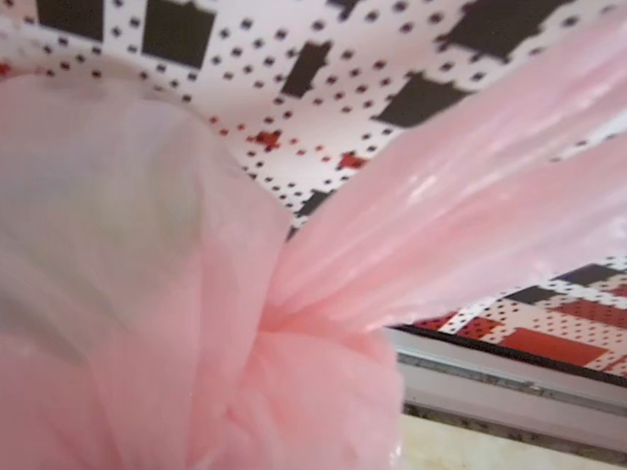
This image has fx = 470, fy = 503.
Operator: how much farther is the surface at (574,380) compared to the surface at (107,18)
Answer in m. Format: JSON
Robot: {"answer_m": 0.204}
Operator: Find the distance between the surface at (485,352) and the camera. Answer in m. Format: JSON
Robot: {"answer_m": 0.309}
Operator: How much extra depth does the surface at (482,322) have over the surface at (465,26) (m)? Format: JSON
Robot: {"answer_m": 0.168}
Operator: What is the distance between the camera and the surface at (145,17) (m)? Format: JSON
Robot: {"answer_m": 0.124}
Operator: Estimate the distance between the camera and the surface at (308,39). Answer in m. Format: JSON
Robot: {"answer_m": 0.134}
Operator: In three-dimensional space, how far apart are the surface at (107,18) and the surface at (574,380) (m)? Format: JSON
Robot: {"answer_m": 0.325}
